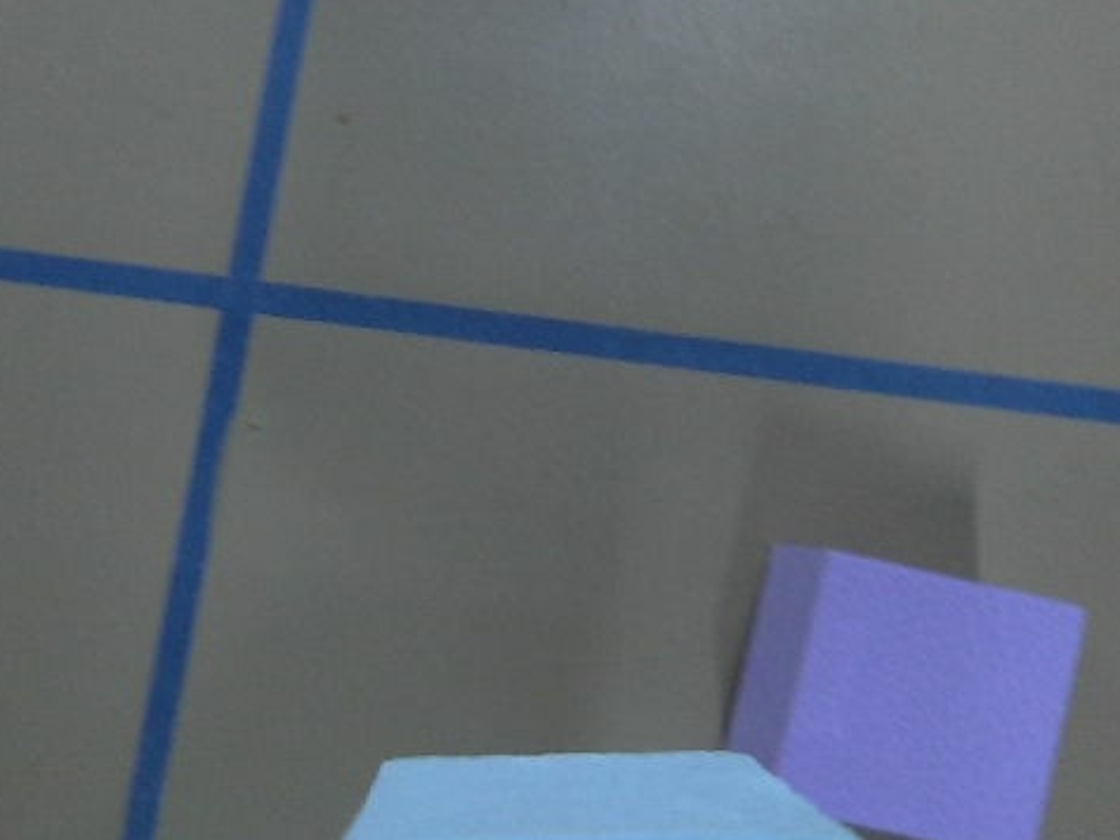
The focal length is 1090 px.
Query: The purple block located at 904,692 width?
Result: 8 cm
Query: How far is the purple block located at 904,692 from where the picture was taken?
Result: 26 cm
